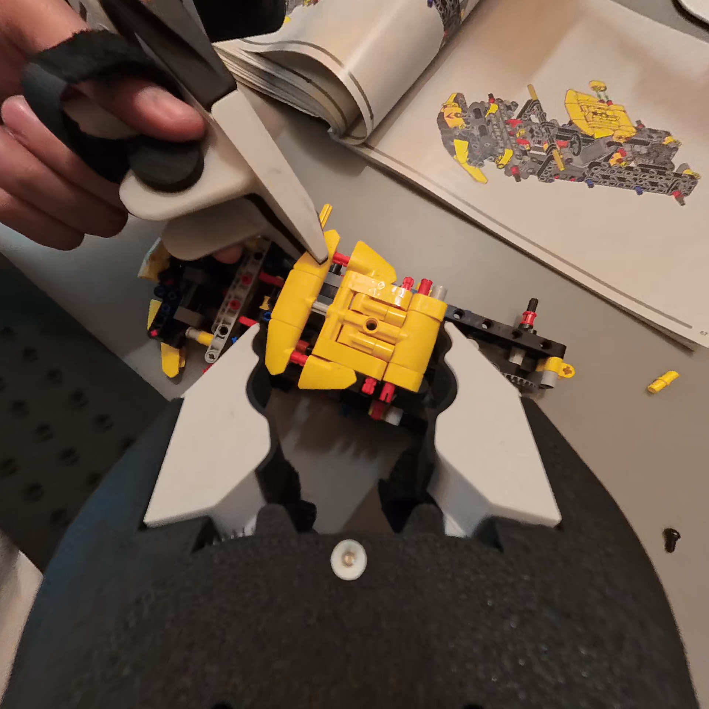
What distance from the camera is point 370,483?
17.9cm

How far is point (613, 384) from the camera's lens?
7.02 inches

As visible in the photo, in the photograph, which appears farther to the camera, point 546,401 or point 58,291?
point 58,291

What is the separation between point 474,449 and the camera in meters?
0.073

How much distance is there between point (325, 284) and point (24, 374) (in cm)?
19.0

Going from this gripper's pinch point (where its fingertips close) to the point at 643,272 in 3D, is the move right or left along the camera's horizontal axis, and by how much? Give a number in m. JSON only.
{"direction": "right", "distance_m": 0.179}

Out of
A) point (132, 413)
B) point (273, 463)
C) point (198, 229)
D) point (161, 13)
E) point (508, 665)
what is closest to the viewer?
point (508, 665)

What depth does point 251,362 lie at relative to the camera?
104mm

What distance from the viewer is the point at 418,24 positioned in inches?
6.91

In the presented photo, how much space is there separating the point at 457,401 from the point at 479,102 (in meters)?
0.228

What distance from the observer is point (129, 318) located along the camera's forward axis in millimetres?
202

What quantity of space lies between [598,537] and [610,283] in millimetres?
188

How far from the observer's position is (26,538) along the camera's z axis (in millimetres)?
158

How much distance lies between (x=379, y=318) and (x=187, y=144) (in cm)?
9.9

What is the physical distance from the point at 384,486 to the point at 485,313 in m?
0.124

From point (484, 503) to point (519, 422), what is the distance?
0.092ft

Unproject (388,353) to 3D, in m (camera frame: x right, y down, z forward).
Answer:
(0.014, 0.000, 0.126)

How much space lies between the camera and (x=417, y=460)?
177mm

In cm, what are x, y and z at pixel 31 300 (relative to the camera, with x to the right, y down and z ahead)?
(-20.8, -3.5, 19.2)

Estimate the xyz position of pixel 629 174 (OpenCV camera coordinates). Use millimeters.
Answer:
(179, -117, 193)

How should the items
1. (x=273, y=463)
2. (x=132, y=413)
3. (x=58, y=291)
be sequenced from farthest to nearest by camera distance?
(x=58, y=291) > (x=132, y=413) > (x=273, y=463)

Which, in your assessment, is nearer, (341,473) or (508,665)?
(508,665)

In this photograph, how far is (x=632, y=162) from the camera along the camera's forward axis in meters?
0.194

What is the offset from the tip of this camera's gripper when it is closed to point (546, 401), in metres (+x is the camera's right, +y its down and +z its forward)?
(0.116, 0.043, 0.027)

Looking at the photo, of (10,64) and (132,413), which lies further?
(132,413)

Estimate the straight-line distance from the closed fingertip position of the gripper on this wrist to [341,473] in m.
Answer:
0.093

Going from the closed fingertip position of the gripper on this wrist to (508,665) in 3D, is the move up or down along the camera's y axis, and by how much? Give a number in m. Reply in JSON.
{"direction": "down", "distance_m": 0.056}
